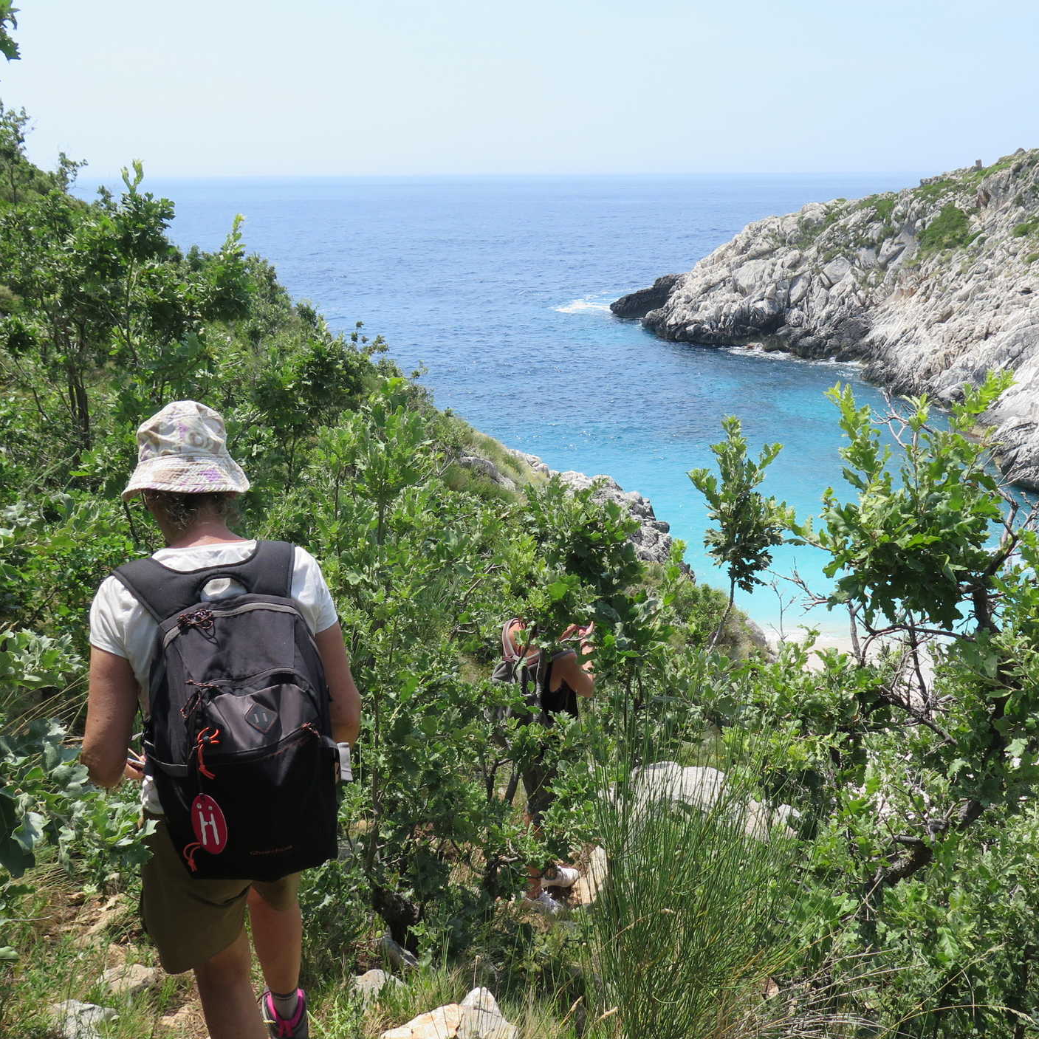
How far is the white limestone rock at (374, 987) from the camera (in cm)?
357.5
